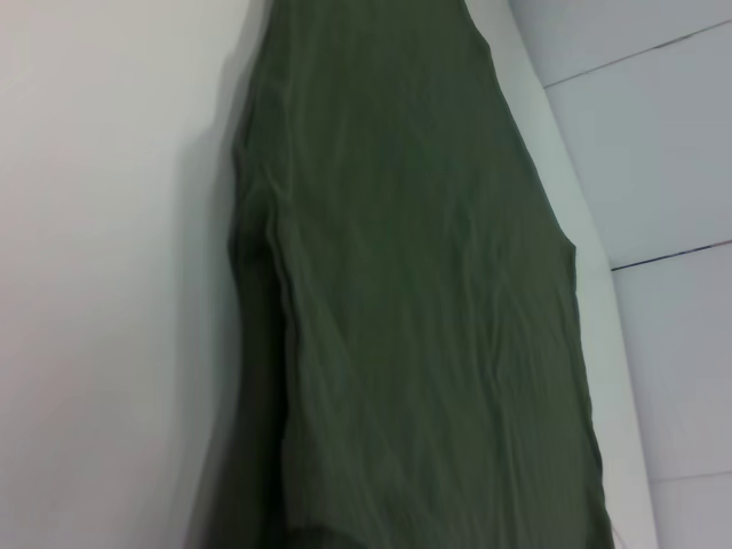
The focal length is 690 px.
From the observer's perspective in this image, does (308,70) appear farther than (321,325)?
Yes

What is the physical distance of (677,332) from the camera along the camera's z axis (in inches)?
41.95

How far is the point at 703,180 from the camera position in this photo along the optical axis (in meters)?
1.036

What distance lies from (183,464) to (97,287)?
0.160 ft

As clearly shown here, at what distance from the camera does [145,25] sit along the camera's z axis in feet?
0.674

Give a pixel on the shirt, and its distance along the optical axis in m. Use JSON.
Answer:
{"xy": [411, 319], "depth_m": 0.327}

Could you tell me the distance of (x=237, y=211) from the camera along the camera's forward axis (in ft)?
0.721

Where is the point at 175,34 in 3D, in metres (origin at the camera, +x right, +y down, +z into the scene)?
(-0.057, -0.076, 0.218)

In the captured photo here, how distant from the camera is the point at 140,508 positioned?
15.9cm

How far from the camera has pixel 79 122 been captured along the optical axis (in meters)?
0.172

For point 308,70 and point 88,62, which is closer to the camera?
point 88,62

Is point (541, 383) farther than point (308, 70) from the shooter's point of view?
Yes

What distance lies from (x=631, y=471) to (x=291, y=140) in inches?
28.49

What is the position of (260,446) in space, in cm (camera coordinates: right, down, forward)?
(-2.7, 4.7, 19.6)

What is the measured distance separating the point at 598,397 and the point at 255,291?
0.617 m

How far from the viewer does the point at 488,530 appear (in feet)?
1.139

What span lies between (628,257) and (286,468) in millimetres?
1081

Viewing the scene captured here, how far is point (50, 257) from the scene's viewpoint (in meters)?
0.154
